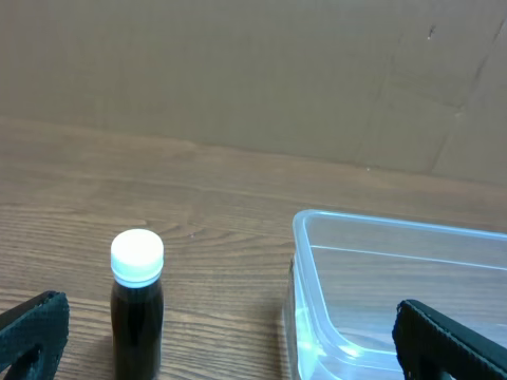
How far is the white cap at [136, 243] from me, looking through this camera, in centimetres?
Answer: 19.6 centimetres
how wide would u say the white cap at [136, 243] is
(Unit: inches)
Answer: 1.1 inches
